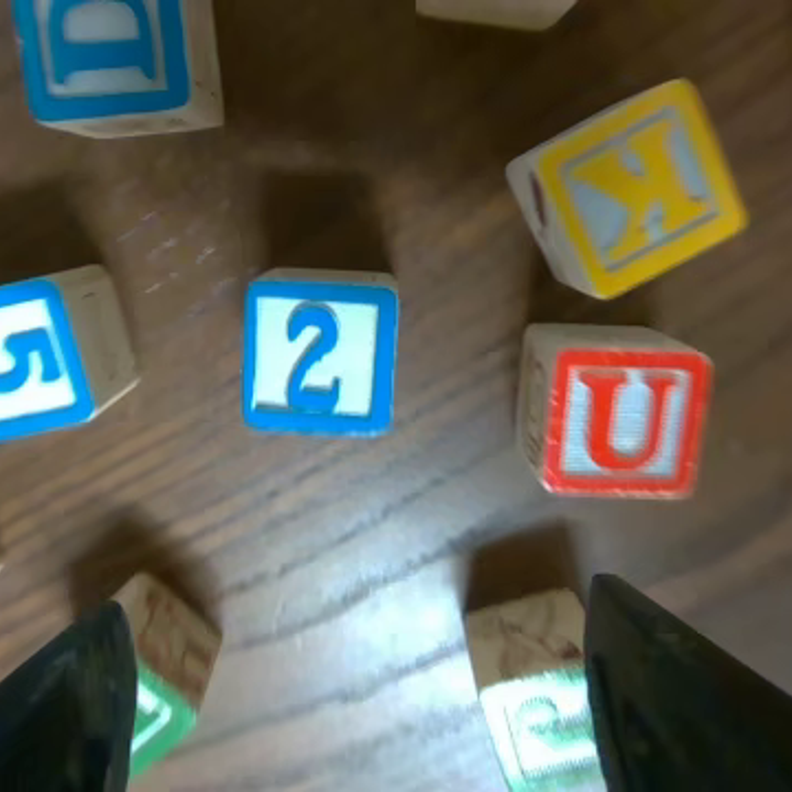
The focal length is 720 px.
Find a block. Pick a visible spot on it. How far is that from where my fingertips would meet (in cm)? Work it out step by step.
Where the fingertips would meet: at (336, 654), depth ≈ 9.5 cm
Block: at (625, 188), depth ≈ 13.0 cm
Ahead = object depth − fingertip depth = 13.0 − 9.5 = 3.5 cm
Right of the fingertips ≈ 5.3 cm
Down from the fingertips ≈ -7.2 cm
Distance = √(ahead² + right² + down²) = √(3.5² + 5.3² + (-7.2)²) = 9.6 cm
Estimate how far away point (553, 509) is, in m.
0.178
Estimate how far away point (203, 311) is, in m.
0.171
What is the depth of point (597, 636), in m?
0.092
